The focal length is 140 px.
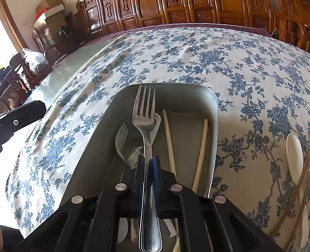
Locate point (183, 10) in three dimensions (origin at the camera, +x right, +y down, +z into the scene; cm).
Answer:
(24.9, -94.3, 85.2)

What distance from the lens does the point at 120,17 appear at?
1.077m

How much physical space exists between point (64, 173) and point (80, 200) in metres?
0.159

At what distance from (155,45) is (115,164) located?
0.372 metres

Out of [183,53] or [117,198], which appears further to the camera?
[183,53]

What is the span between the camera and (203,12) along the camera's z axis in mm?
801

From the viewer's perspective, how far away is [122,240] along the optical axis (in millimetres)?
107

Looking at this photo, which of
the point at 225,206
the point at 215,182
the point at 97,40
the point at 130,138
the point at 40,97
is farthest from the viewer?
the point at 97,40

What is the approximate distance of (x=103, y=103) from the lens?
0.262 m

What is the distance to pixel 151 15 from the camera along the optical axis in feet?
3.188

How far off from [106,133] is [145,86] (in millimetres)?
75

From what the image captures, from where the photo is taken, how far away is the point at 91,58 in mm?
461

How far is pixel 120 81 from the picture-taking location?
0.969 feet

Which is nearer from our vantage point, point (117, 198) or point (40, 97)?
point (117, 198)

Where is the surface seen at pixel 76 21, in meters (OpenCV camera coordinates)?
(-1.004, -1.366, 1.241)

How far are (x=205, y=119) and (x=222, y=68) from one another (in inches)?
5.68

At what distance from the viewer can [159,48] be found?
0.365 m

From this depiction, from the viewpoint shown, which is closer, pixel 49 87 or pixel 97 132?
pixel 97 132

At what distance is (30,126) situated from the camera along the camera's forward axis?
0.306m

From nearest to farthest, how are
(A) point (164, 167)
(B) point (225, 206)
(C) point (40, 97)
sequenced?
1. (B) point (225, 206)
2. (A) point (164, 167)
3. (C) point (40, 97)

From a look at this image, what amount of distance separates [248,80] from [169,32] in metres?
0.360

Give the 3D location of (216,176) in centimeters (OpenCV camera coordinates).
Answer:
(6.8, 5.5, 13.7)

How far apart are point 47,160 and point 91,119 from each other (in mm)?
125
